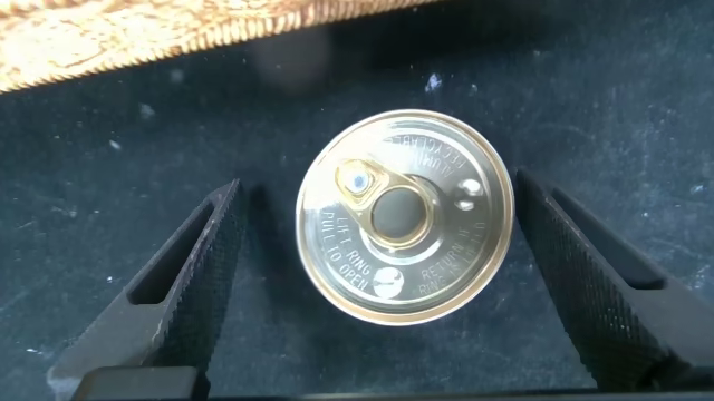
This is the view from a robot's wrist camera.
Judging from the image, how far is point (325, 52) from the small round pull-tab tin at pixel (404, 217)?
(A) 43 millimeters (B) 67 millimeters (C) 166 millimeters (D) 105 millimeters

(B)

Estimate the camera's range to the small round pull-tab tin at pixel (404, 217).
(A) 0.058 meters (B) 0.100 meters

(B)

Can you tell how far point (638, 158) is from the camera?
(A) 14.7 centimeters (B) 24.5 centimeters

(A)

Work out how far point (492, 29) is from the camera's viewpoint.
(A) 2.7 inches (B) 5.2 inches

(B)

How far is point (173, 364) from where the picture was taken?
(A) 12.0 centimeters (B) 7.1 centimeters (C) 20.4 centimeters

(B)

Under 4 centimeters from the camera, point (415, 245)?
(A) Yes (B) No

(B)

